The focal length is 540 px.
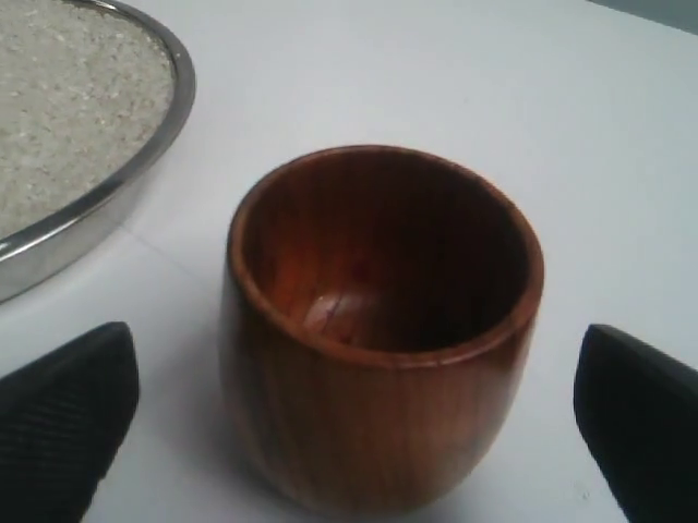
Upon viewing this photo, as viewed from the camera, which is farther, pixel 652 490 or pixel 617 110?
pixel 617 110

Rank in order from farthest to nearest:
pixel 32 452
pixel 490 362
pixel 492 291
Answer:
1. pixel 492 291
2. pixel 490 362
3. pixel 32 452

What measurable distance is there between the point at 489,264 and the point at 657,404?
0.058 meters

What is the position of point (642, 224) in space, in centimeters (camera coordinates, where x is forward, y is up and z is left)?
(24.9, 0.7, -13.6)

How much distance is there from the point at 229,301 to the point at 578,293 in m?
0.160

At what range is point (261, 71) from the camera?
0.320 metres

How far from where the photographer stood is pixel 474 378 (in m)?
0.101

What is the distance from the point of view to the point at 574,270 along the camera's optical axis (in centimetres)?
22.5

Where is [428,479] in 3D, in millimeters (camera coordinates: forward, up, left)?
(118, -52, -17)

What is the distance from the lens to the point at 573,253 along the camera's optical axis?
233 mm

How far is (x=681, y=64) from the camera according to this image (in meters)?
0.374

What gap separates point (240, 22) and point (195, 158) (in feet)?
0.498

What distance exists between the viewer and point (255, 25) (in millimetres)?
363

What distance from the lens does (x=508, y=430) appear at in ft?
0.564

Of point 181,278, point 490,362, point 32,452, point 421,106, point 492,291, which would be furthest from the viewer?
point 421,106

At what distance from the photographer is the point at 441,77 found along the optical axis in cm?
33.3

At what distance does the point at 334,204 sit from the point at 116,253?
0.357 feet

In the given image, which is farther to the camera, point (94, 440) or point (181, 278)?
point (181, 278)

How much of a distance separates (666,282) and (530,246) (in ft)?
0.453

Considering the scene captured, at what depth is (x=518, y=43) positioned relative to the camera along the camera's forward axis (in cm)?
37.8

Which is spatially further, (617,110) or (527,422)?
(617,110)

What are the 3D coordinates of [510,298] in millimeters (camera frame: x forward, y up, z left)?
(126, -14, -38)

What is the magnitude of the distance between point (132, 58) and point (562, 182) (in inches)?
8.50
